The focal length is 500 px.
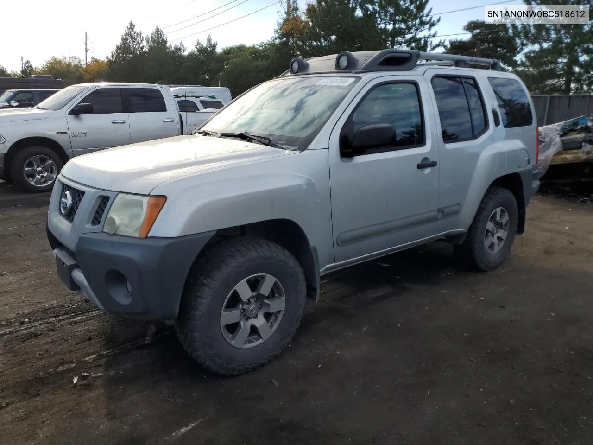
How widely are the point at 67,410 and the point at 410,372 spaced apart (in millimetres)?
2040

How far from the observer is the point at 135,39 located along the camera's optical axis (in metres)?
46.4

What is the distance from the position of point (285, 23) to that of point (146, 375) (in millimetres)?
40875

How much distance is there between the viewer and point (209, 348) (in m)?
2.95

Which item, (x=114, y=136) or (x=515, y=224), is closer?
(x=515, y=224)

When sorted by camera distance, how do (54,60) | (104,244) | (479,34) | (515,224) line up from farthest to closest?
(54,60), (479,34), (515,224), (104,244)

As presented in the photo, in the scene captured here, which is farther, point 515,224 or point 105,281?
point 515,224

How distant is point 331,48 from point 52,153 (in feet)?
82.0

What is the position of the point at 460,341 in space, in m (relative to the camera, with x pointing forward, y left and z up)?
(3.61, -1.18, -0.86)

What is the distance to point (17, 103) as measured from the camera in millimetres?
14898

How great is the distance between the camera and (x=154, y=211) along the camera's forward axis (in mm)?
2691

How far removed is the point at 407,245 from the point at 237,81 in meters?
39.1

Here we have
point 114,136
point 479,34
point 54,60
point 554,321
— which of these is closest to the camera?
point 554,321

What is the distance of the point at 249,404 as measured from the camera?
2.86m

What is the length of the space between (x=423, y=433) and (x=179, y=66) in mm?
44329

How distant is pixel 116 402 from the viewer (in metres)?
2.86

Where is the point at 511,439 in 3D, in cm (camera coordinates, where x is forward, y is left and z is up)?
(259, -111, -112)

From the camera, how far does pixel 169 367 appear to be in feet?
10.6

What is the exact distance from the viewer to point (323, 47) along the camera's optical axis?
3131 cm

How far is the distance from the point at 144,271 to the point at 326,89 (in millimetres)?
2011

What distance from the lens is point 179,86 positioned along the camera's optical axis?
56.0 feet

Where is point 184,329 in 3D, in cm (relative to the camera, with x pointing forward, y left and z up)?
(291, 65, -62)

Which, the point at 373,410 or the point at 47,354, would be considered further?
the point at 47,354
